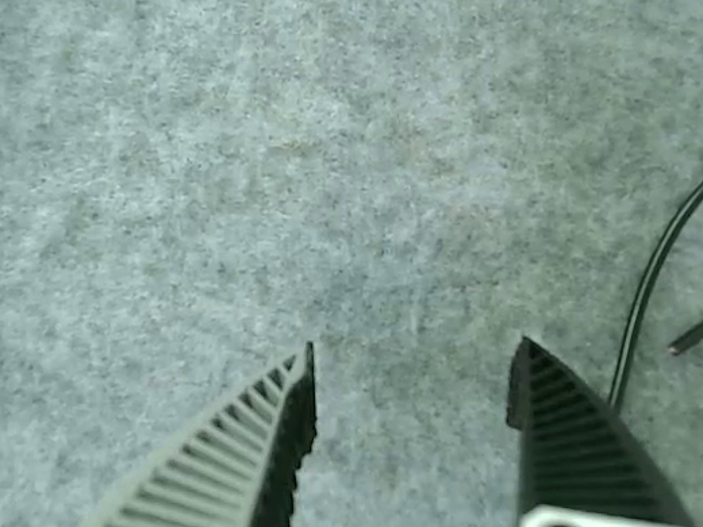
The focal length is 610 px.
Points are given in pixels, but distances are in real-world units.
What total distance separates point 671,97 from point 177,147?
129 millimetres

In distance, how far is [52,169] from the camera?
15.7cm

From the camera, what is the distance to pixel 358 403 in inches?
5.95

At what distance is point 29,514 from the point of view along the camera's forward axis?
0.493 ft

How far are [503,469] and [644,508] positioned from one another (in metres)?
0.074

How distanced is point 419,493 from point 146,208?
9.7 cm

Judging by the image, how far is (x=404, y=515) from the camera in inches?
5.86

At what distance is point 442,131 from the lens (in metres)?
0.159

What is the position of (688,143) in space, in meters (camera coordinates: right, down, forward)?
(0.088, -0.031, 0.159)

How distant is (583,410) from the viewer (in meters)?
0.099

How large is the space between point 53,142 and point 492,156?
112mm

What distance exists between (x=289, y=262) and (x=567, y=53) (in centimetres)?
9.2

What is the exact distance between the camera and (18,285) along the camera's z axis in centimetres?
15.5

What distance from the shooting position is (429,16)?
6.36 inches

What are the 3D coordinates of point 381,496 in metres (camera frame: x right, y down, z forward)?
(0.007, 0.056, 0.149)

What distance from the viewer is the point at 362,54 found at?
0.160 m

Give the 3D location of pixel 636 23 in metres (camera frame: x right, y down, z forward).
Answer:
(0.076, -0.064, 0.162)
